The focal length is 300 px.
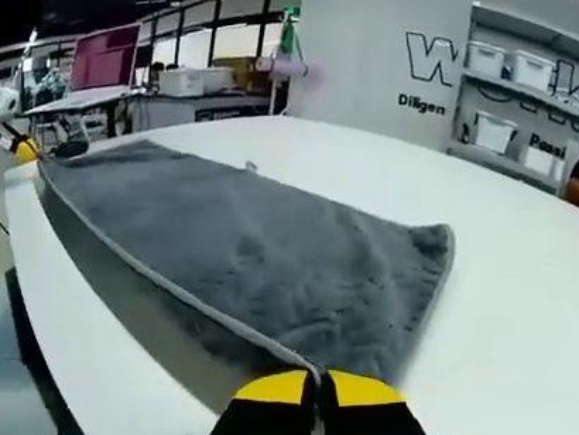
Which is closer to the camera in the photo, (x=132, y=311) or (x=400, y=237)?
(x=132, y=311)

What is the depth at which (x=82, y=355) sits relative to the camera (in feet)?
0.50

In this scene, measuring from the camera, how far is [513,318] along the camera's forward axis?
0.705 ft

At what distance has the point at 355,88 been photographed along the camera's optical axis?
8.725ft

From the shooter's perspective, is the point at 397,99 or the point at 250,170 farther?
the point at 397,99

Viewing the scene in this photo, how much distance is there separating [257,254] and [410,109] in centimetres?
273.1

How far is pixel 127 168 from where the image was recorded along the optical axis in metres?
0.45

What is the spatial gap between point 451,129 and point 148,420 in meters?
2.79

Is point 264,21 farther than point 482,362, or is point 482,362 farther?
point 264,21

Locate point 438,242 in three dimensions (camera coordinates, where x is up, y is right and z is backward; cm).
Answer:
(-2.6, 15.7, -28.7)

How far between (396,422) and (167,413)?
13.2cm

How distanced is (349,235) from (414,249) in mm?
72

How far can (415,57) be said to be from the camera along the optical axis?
2.29 m

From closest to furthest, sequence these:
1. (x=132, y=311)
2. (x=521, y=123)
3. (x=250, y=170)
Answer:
(x=132, y=311)
(x=250, y=170)
(x=521, y=123)

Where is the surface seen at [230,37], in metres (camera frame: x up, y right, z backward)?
(2.695, -0.934, -3.832)

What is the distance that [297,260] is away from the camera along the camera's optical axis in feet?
0.87

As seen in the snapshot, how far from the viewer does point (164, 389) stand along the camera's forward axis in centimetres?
14.7

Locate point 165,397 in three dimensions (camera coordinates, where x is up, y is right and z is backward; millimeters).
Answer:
(-104, -75, -141)

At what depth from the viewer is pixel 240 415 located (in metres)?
0.07

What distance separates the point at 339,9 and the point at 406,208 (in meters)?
2.86

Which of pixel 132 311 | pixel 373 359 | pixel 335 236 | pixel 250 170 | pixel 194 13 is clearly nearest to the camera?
pixel 373 359

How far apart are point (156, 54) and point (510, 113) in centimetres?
591.2

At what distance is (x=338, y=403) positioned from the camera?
79 mm
